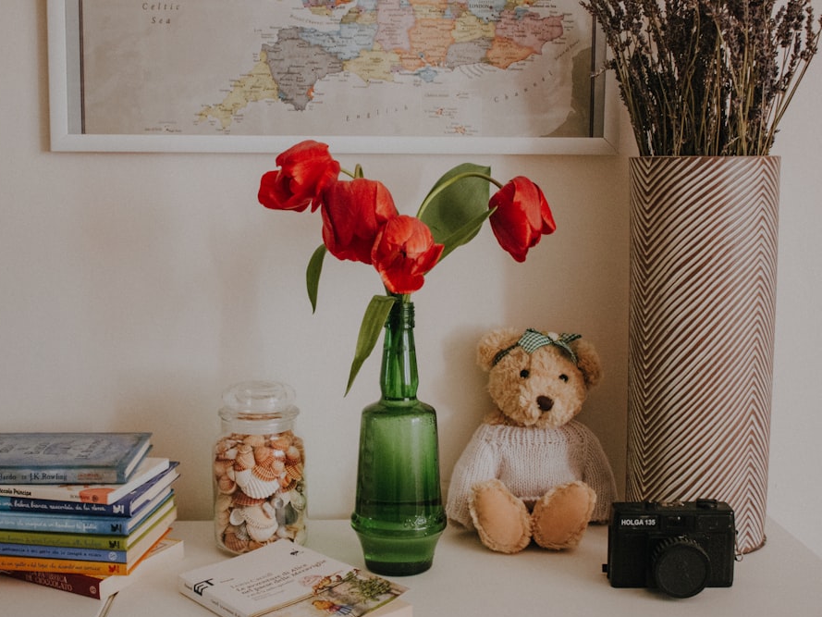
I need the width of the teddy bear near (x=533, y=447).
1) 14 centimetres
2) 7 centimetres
1
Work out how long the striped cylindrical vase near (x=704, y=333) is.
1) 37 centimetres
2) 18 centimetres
1
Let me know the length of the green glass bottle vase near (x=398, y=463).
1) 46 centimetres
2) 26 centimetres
2
